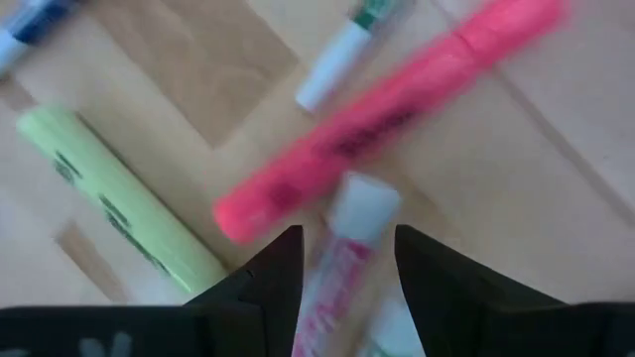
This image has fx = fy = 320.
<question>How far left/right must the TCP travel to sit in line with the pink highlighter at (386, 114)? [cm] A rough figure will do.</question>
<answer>right 1</answer>
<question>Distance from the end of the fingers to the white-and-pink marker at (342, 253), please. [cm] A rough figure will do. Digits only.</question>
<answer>1</answer>
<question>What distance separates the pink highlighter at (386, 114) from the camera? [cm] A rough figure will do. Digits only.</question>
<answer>9</answer>
